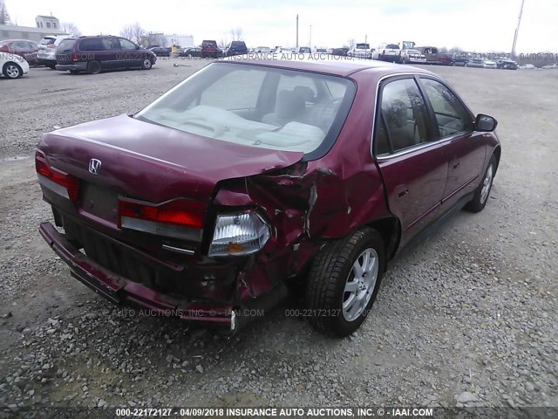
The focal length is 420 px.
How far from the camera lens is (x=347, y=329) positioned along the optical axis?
266 cm

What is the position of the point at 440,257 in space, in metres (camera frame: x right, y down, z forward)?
(1.50, 0.45, 3.87)

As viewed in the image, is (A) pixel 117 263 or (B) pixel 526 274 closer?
(A) pixel 117 263

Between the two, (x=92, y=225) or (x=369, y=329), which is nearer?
(x=92, y=225)

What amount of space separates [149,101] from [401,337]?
33.4 feet

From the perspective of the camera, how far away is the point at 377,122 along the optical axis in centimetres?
269

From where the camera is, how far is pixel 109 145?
2.16 metres

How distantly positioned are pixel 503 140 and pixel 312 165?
795 centimetres

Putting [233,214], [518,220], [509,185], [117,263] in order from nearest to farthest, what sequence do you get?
1. [233,214]
2. [117,263]
3. [518,220]
4. [509,185]

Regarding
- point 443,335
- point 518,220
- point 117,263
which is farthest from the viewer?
point 518,220

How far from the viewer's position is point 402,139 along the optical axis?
9.78ft

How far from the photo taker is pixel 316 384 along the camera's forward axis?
2.37 m

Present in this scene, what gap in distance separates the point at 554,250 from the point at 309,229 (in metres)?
3.12

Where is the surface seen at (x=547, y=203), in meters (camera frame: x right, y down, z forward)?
(3.38, -0.07, 5.25)

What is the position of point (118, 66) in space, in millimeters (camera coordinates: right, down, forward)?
(-7374, -6535, 19109)

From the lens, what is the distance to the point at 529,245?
13.6 feet

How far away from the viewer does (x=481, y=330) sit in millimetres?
2883

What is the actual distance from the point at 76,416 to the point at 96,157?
1310 millimetres

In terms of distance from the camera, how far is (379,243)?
9.11 feet

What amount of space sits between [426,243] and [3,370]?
3.57 metres

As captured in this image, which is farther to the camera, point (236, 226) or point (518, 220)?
point (518, 220)

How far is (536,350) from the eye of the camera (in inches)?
107

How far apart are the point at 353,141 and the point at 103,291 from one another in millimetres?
1648
